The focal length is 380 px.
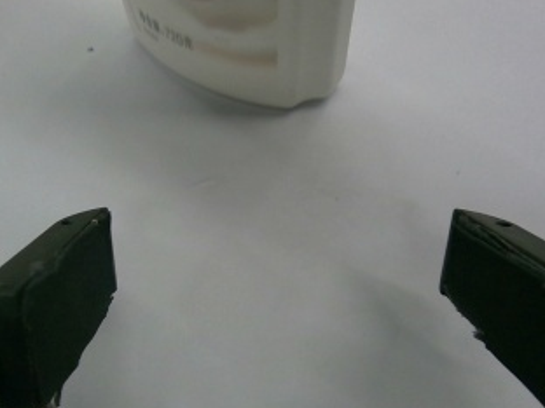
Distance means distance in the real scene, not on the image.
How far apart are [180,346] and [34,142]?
3.95 inches

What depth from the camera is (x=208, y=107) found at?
155 millimetres

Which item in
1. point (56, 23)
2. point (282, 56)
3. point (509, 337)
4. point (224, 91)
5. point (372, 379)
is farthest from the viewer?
point (56, 23)

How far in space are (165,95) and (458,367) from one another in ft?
0.469

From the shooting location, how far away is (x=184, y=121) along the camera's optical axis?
0.495 ft

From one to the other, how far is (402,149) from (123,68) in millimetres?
123

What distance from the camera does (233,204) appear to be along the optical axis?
0.134m

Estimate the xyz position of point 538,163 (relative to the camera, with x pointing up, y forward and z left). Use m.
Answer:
(0.015, 0.150, -0.100)

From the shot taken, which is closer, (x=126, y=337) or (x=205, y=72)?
(x=126, y=337)

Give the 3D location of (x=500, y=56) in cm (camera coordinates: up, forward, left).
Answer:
(6.6, 17.8, -10.2)

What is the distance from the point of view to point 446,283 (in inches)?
3.72

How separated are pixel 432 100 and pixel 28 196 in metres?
0.163

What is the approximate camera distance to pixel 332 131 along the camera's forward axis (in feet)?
0.500

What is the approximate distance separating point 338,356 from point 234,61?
104mm

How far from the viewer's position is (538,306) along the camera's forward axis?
0.229 feet

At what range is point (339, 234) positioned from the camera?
13.1cm

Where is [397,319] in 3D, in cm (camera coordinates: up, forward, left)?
(-3.5, 11.8, -3.8)

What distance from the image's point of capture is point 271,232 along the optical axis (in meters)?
0.130

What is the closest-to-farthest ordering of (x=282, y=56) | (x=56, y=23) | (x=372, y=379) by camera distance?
(x=372, y=379)
(x=282, y=56)
(x=56, y=23)

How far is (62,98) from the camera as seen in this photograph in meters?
0.154

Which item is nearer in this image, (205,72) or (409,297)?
(409,297)

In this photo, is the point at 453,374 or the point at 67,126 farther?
the point at 67,126

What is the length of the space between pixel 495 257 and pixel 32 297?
0.283 ft
